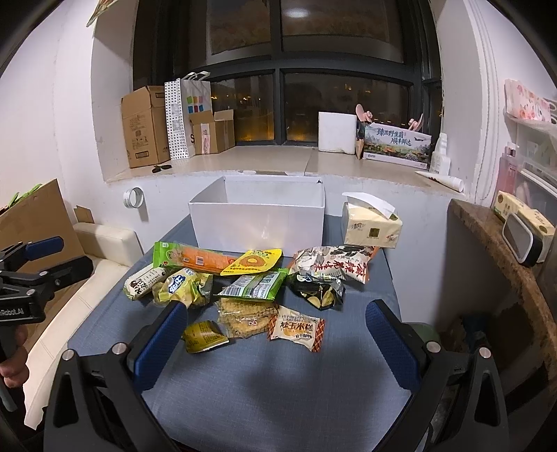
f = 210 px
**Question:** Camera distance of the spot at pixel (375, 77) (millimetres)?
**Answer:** 725 mm

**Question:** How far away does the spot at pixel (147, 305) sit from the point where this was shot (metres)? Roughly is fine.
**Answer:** 0.34 m

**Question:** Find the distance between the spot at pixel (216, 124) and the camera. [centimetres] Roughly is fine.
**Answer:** 84 cm

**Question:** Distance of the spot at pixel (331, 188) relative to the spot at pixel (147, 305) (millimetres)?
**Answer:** 530 mm

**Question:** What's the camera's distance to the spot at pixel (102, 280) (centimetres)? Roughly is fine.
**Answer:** 71 cm

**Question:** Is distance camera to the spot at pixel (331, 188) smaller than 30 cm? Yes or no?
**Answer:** no

